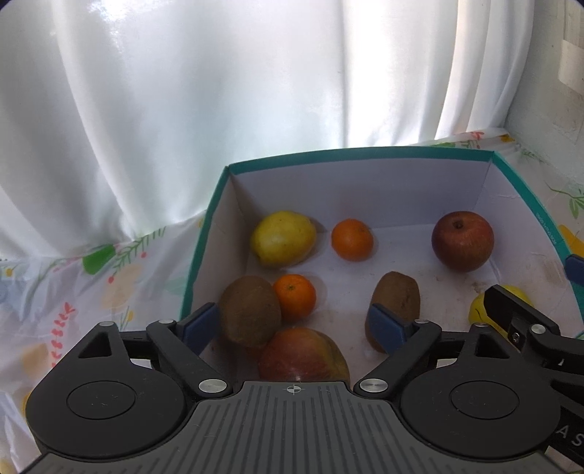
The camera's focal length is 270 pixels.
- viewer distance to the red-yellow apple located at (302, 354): 164 mm
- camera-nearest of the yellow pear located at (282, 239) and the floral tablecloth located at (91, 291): the yellow pear
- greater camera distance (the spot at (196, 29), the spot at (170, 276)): the spot at (170, 276)
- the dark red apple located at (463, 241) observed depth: 224 mm
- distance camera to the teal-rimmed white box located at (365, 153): 237 mm
